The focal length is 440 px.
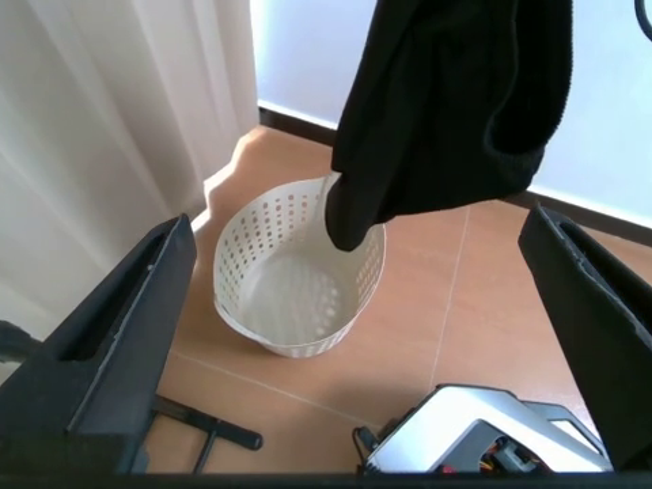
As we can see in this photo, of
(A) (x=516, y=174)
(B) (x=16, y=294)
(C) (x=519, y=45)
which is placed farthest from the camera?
(B) (x=16, y=294)

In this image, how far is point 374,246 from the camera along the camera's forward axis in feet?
3.703

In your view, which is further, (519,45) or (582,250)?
(519,45)

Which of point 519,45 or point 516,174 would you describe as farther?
point 516,174

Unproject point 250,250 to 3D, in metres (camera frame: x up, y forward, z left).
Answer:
(-0.017, 1.243, 0.208)

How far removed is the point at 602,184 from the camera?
1373 millimetres

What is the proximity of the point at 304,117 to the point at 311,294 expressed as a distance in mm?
606

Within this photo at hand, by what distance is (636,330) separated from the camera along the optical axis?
108 millimetres

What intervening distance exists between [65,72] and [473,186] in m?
0.599

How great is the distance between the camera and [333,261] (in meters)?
1.343

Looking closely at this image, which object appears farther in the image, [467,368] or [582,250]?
[467,368]

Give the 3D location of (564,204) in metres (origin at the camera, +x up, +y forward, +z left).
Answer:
(0.137, 1.506, -0.815)

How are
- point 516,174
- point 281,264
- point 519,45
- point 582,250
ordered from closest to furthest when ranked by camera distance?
1. point 582,250
2. point 519,45
3. point 516,174
4. point 281,264

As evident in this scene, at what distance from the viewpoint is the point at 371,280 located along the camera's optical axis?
114.8 centimetres

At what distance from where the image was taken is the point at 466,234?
152.5cm

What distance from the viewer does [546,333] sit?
1378 mm

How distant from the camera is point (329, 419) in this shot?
1.216 metres

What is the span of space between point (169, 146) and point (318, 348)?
2.023ft

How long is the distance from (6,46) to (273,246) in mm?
842

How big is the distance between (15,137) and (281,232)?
2.428 feet

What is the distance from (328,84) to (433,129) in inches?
36.93

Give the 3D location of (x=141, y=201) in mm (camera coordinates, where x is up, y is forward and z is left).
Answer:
(98, 1012, 417)

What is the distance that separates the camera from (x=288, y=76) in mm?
1370
